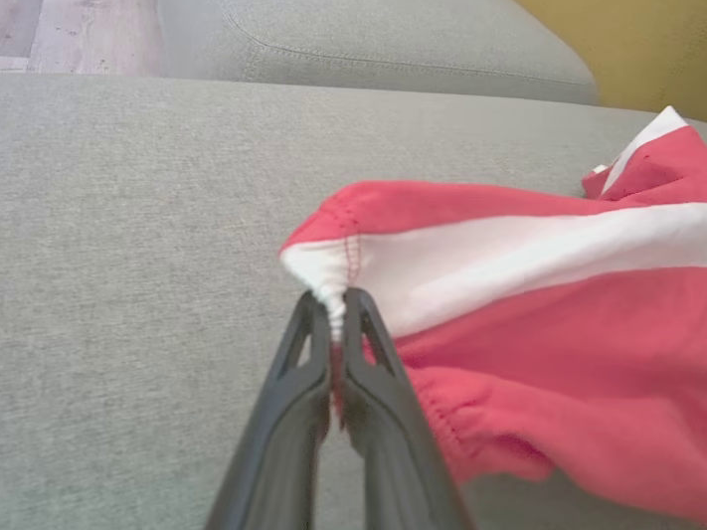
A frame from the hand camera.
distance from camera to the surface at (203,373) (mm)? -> Depth: 168 millimetres.
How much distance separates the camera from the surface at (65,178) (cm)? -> Maybe 21.8 centimetres.
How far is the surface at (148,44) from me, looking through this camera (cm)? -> It's 114.2 centimetres away.
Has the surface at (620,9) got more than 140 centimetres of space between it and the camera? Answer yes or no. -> no
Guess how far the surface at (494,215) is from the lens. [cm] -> 13.3 centimetres from the camera.
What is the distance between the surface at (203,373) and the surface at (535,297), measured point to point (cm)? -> Around 11.2 centimetres, point to point.
